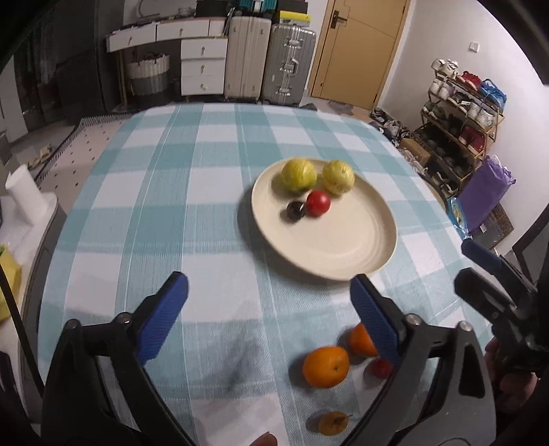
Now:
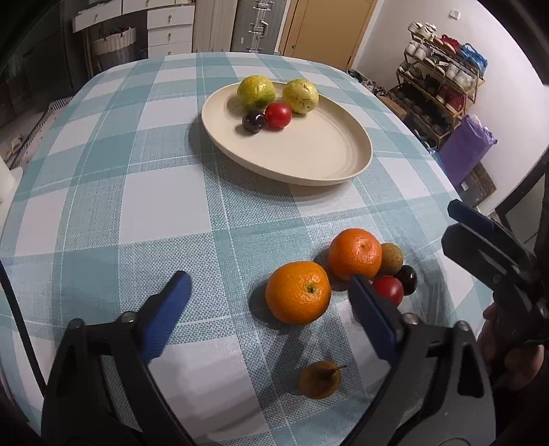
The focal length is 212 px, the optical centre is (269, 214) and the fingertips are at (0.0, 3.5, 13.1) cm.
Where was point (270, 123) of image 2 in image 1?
[311, 212]
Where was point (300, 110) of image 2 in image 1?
[337, 192]
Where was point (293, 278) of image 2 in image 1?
[323, 359]
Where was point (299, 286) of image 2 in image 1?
[327, 365]
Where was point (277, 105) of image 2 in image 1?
[317, 193]
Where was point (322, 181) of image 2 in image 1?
[352, 275]
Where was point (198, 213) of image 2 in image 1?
[251, 300]
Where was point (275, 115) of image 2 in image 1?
[315, 203]
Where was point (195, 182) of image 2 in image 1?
[246, 270]
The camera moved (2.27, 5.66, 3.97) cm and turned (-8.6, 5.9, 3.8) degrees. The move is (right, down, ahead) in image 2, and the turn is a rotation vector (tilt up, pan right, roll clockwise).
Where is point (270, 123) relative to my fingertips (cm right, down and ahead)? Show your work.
In image 1: (311, 212)
Lens distortion: too large to triangulate
Depth: about 22.3 cm
Right of the camera: about 0.2 cm
Down from the camera: about -10.3 cm
From the fingertips = (right, down, depth) - fingertips = (0.2, -10.3, 22.3) - (0.0, 3.5, 13.1) = (0.2, -13.8, 9.2) cm
Would closing now pinch that exact spot? no
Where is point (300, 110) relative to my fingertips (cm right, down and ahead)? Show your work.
In image 1: (337, 192)
Lens distortion: too large to triangulate
Depth: about 24.9 cm
Right of the camera: about 4.0 cm
Down from the camera: about -13.6 cm
From the fingertips = (right, down, depth) - fingertips = (4.0, -13.6, 24.9) - (0.0, 3.5, 13.1) = (4.0, -17.1, 11.8) cm
Would closing now pinch that exact spot? no
